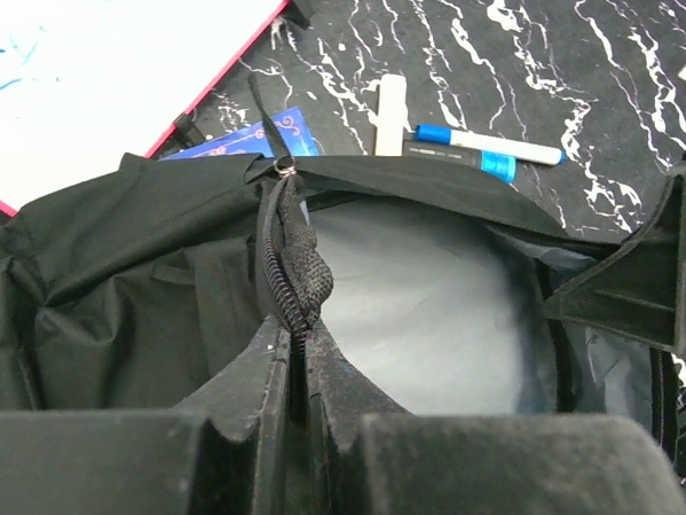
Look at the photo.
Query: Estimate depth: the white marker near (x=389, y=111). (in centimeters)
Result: approximately 45.9 cm
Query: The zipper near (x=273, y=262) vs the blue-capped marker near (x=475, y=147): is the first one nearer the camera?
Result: yep
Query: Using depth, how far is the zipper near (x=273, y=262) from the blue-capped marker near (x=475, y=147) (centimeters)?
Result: approximately 37.8 cm
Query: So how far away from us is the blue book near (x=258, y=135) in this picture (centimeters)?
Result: approximately 39.7 cm
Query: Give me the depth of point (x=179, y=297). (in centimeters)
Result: approximately 32.8 cm
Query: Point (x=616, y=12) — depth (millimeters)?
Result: approximately 546 mm
